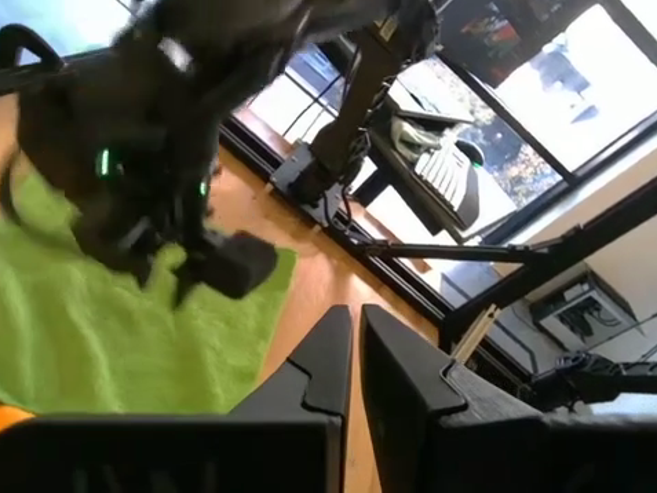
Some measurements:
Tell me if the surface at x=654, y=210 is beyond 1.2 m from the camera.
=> No
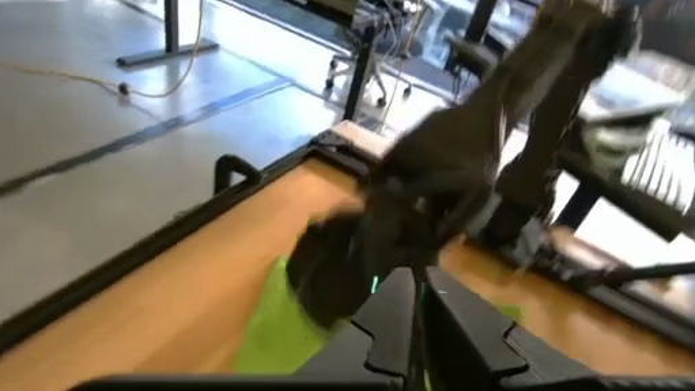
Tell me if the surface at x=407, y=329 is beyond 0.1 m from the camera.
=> No
